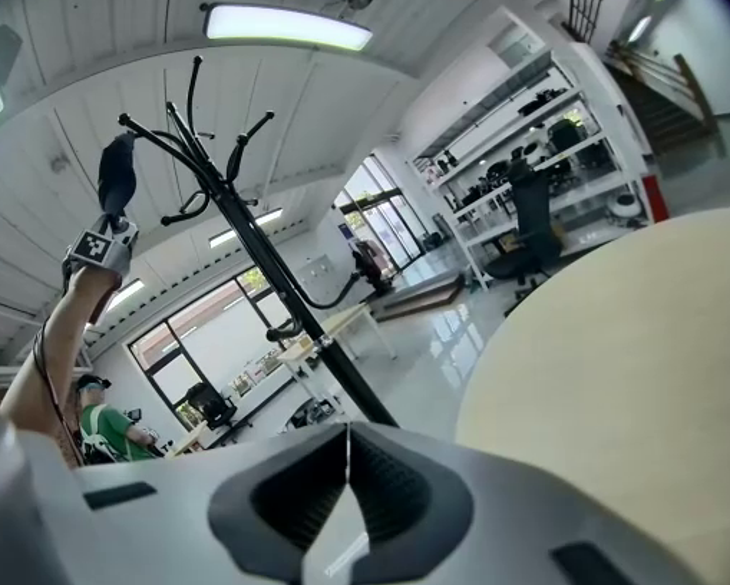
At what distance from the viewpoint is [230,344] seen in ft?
12.197

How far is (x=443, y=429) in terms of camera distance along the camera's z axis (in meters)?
1.155

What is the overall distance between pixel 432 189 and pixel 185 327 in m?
4.713

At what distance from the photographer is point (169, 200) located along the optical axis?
1.719 m

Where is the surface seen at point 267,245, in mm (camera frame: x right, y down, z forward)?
(-192, -96, 405)

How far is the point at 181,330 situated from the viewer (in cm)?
329.4

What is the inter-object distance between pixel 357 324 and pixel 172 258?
3697mm

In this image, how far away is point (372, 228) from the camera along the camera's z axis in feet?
15.763

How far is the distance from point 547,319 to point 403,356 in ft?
6.949

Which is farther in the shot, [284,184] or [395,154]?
[395,154]

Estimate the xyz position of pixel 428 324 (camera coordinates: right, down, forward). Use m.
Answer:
(0.838, 0.418, 2.796)

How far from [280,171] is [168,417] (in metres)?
4.653

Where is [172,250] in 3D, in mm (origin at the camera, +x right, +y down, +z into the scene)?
(-2680, -671, 2401)

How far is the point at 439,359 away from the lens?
1.923m

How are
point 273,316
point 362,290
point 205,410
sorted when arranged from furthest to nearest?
point 362,290
point 273,316
point 205,410

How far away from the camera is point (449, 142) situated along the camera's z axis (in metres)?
2.448

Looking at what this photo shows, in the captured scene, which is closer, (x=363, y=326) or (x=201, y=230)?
(x=201, y=230)

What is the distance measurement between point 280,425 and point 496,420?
3.023m

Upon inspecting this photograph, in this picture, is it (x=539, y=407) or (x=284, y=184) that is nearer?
(x=539, y=407)

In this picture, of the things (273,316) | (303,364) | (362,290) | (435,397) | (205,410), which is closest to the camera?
(435,397)

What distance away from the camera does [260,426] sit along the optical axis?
2.682m

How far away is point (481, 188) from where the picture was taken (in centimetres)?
225.5

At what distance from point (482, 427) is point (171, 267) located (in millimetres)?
4077
